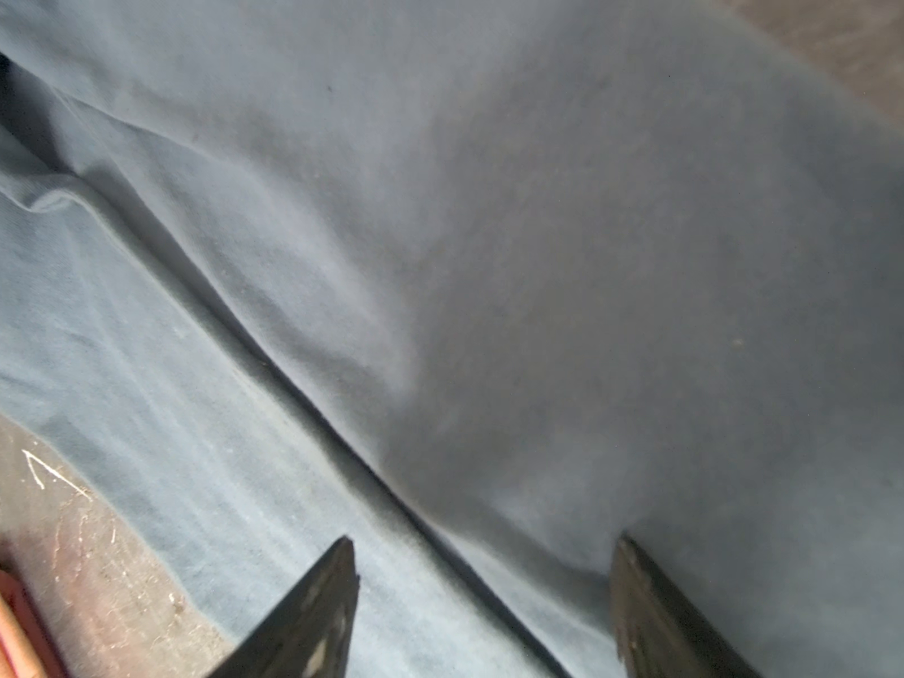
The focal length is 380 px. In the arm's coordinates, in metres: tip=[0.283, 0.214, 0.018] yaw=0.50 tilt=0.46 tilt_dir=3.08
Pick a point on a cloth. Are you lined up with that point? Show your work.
Cloth: pixel (485, 283)
Where the gripper would land: (499, 523)
Gap right in the image ≈ -0.004 m
Gap up in the image ≈ 0.061 m
Image right, in the arm's axes = (cos(yaw), sin(yaw)) = (cos(0.50), sin(0.50)) = (0.878, 0.479)
Image up, in the arm's axes = (-sin(yaw), cos(yaw)) = (-0.479, 0.878)
Move = gap right * image right + gap up * image up = -0.004 * (0.878, 0.479) + 0.061 * (-0.479, 0.878) = (-0.033, 0.052) m
New position = tip + move = (0.283, 0.214) + (-0.033, 0.052) = (0.250, 0.266) m
Distance to move = sqrt((-0.033)^2 + 0.052^2) = 0.062 m
Lined up (within 0.02 m)? 0.062 >= 0.02, so no
